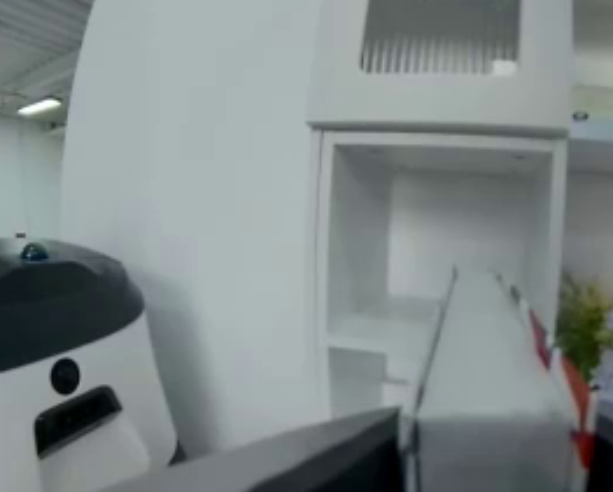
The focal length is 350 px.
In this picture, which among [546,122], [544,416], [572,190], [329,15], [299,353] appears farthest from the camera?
[299,353]

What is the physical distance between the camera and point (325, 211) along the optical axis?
1.487 feet

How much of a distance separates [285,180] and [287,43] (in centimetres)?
30.5

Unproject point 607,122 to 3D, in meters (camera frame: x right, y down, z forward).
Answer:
(0.394, -0.179, 0.342)

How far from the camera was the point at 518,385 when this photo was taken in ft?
0.26

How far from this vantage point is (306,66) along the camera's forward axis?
0.73m

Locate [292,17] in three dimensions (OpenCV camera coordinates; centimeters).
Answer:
(-6.6, -50.2, 74.3)

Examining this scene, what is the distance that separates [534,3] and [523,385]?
438 mm

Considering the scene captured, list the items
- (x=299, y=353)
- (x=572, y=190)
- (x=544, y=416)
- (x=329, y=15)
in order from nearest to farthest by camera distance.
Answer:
(x=544, y=416), (x=329, y=15), (x=572, y=190), (x=299, y=353)

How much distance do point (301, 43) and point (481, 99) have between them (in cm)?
52.2

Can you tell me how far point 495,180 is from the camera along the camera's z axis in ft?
1.84

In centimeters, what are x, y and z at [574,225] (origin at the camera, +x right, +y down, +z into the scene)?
(46.5, -3.7, 49.7)

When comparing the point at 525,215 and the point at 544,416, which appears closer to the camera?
the point at 544,416

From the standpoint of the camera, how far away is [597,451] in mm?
63

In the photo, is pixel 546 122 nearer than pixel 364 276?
Yes

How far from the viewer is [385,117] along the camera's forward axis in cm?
39.4

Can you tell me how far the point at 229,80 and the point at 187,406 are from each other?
2.718 ft

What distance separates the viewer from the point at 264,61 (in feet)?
2.56

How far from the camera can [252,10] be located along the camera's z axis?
2.610 ft

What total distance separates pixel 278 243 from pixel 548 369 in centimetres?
71.6

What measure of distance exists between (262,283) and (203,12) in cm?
69.6

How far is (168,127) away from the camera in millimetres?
930

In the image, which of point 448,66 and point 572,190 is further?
point 572,190
